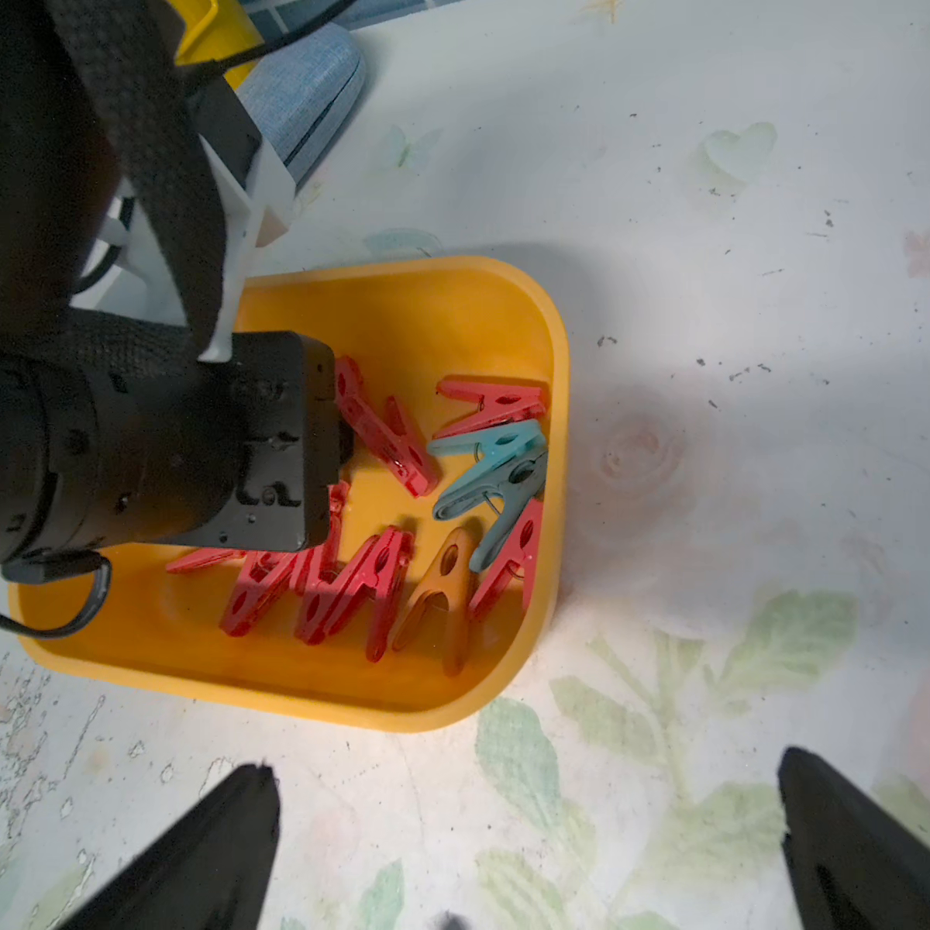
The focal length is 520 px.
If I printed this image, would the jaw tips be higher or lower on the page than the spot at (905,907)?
higher

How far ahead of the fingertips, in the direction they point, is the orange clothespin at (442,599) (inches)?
5.0in

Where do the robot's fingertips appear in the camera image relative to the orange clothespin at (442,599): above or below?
below

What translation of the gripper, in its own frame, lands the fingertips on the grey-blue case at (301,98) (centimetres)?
left: 13.3cm, up: 14.1cm and forward: 32.3cm

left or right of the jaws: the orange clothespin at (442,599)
left

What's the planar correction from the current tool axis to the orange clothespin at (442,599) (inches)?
left: 1.3in and down: 2.4in

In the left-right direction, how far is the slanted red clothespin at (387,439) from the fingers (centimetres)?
left: 6.1cm

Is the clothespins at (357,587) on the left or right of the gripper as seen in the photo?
left

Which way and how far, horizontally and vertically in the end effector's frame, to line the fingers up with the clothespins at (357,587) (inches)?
left: 2.9in and down: 2.5in

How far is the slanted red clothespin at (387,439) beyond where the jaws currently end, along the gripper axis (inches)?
6.5in

